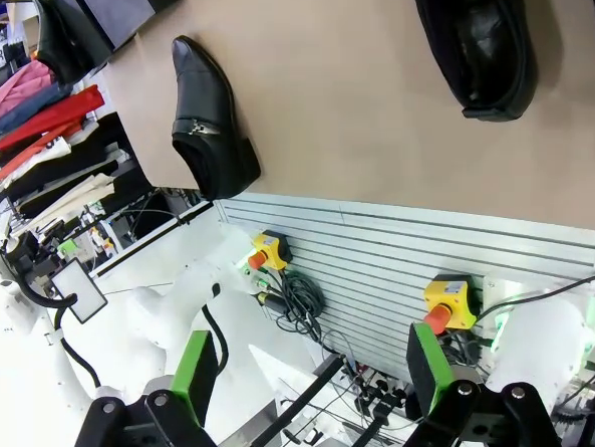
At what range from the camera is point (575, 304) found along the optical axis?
422 millimetres

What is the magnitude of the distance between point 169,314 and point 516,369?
0.760 metres

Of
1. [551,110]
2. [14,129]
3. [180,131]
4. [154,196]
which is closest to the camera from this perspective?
[551,110]

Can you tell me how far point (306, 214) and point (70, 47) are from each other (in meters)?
0.701

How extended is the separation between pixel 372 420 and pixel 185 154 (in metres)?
0.890

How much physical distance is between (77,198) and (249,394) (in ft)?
4.503

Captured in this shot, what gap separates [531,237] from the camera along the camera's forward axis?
1.487 ft

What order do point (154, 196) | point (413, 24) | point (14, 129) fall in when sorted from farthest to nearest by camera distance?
point (154, 196)
point (14, 129)
point (413, 24)

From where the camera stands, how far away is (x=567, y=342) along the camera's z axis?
40.0 cm

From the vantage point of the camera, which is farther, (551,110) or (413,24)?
(413,24)

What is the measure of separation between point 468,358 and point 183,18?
0.803 m

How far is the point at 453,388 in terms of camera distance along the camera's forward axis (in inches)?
3.69

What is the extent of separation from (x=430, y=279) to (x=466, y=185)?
33.3cm

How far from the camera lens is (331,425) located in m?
1.139

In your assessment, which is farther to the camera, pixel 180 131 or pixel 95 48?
pixel 95 48

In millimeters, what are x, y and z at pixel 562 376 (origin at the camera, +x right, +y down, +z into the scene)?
(363, 209, 375)

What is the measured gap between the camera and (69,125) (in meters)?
1.630

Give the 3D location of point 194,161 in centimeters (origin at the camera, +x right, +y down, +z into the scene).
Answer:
(-16.4, -9.9, 55.7)

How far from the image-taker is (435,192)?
38.3cm

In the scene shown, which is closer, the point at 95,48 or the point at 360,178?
the point at 360,178

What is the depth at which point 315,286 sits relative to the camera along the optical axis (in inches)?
37.21

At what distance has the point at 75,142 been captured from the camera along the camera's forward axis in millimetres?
1681

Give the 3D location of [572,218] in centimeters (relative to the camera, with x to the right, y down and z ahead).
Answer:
(26.2, -0.6, 27.8)
